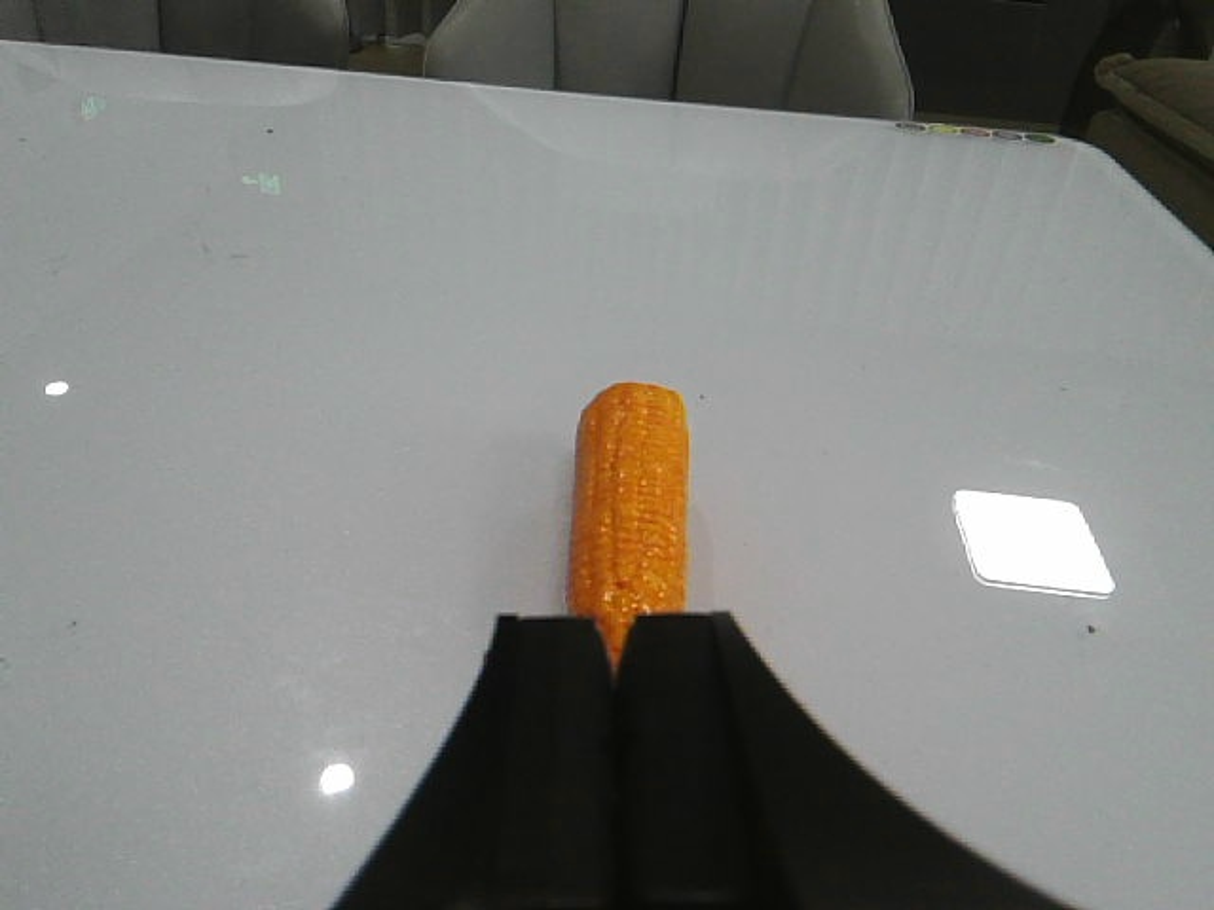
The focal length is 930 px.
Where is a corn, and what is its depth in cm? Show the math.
Position in the image: (630, 484)
Edges: (573, 523), (683, 525)
Apparent size = sqrt((683 - 573)^2 + (525 - 523)^2) = 110 px
Actual size: about 3.7 cm
Distance from the camera = focal length * actual size / apparent size = 930 * 3.7 / 110 = 31.3 cm
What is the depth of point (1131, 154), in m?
1.432
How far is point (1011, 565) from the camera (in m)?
0.360
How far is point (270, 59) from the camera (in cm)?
105.6
